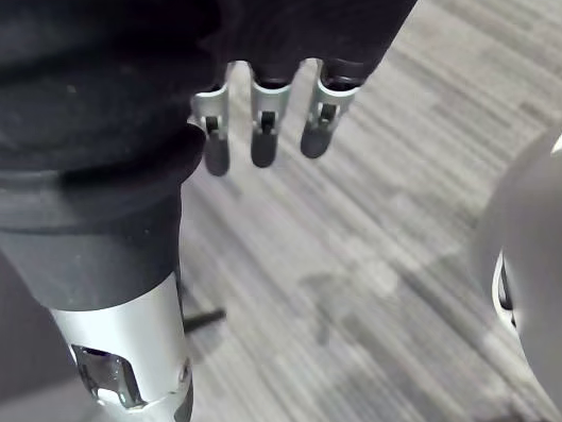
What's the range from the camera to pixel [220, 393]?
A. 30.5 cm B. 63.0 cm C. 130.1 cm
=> B. 63.0 cm
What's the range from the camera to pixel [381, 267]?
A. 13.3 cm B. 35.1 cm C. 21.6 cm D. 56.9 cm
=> D. 56.9 cm
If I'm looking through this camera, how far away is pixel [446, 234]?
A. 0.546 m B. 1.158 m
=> A. 0.546 m
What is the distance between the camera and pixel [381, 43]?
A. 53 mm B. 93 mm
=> B. 93 mm
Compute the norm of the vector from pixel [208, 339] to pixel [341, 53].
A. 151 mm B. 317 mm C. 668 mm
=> C. 668 mm
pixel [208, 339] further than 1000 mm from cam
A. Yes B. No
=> B. No
